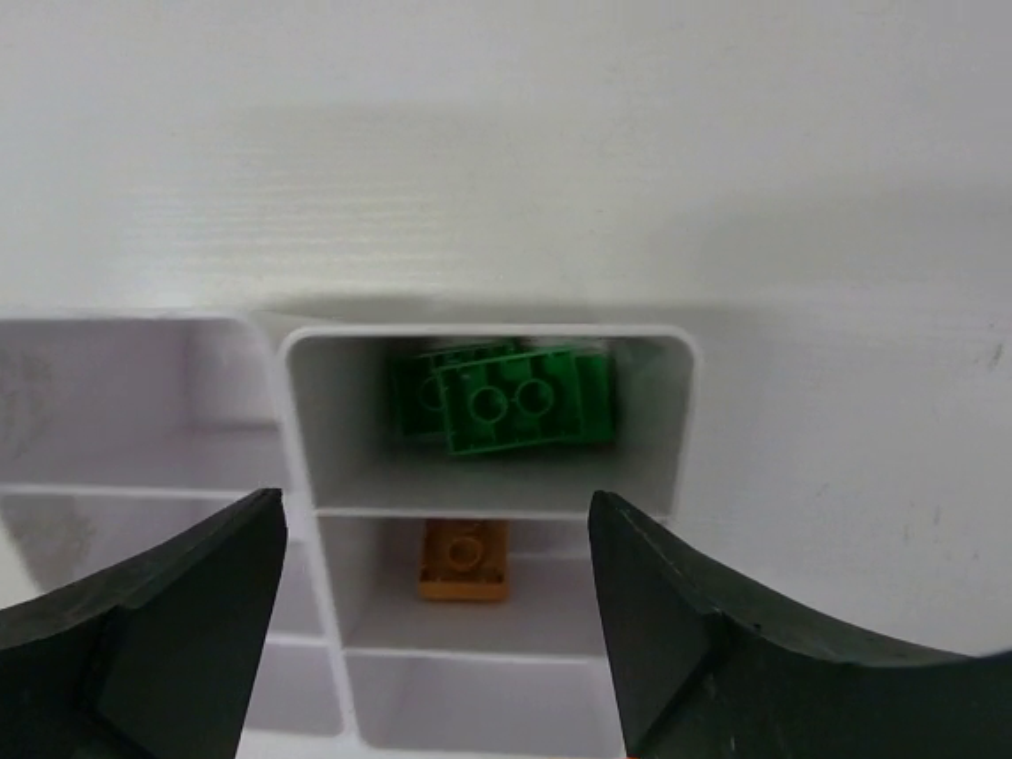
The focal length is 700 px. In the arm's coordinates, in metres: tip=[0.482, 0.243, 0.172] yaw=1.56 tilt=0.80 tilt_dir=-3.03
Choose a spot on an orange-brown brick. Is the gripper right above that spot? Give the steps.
Orange-brown brick: at (464, 549)
Going straight down, the gripper lands at: (477, 456)
Error right in the image ~ -0.007 m
Error up in the image ~ -0.037 m
Image right, in the arm's axes = (cos(yaw), sin(yaw)) = (cos(1.56), sin(1.56)) = (0.011, 1.000)
Image up, in the arm's axes = (-sin(yaw), cos(yaw)) = (-1.000, 0.011)
Move = error right * image right + error up * image up = -0.007 * (0.011, 1.000) + (-0.037) * (-1.000, 0.011) = (0.037, -0.007) m
Goal = tip + move = (0.482, 0.243) + (0.037, -0.007) = (0.519, 0.236) m
Distance to move = sqrt(0.037**2 + (-0.007)**2) = 0.038 m
Lined up (within 0.02 m)? 0.038 >= 0.02, so no
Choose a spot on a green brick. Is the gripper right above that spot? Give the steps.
Green brick: at (506, 402)
Going straight down, the gripper lands at: (477, 456)
Error right in the image ~ 0.009 m
Error up in the image ~ 0.018 m
Image right, in the arm's axes = (cos(yaw), sin(yaw)) = (cos(1.56), sin(1.56)) = (0.011, 1.000)
Image up, in the arm's axes = (-sin(yaw), cos(yaw)) = (-1.000, 0.011)
Move = error right * image right + error up * image up = 0.009 * (0.011, 1.000) + 0.018 * (-1.000, 0.011) = (-0.018, 0.009) m
Goal = tip + move = (0.482, 0.243) + (-0.018, 0.009) = (0.464, 0.252) m
Distance to move = sqrt((-0.018)**2 + 0.009**2) = 0.02012 m
Lined up (within 0.02 m)? 0.02012 >= 0.02, so no
